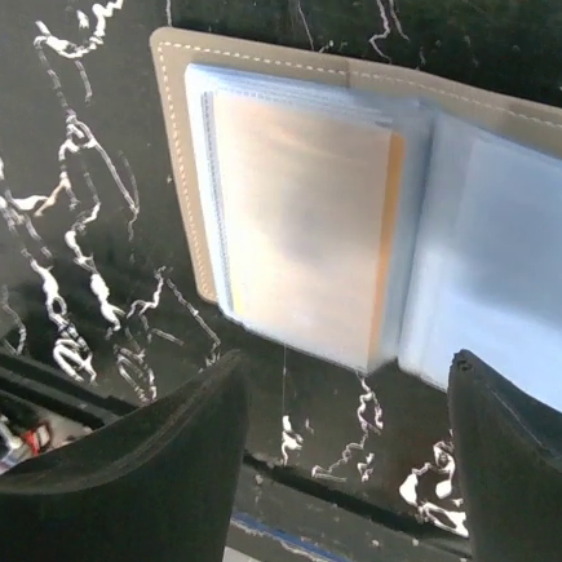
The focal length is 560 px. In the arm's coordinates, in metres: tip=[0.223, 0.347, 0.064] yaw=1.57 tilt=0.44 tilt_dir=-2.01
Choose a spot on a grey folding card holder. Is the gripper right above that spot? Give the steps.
Grey folding card holder: at (428, 217)
Spot straight below the gripper: (388, 288)
Gap right in the picture ≈ 0.009 m
Gap up in the picture ≈ 0.026 m
Picture right, in the arm's axes = (cos(yaw), sin(yaw)) = (cos(1.57), sin(1.57)) = (0.001, 1.000)
Picture up, in the arm's axes = (-sin(yaw), cos(yaw)) = (-1.000, 0.001)
Move = gap right * picture right + gap up * picture up = 0.009 * (0.001, 1.000) + 0.026 * (-1.000, 0.001) = (-0.026, 0.009) m
Target = tip + move = (0.223, 0.347) + (-0.026, 0.009) = (0.197, 0.356) m
Distance to move = sqrt((-0.026)^2 + 0.009^2) = 0.028 m
Lined up (within 0.02 m)? 0.028 >= 0.02, so no
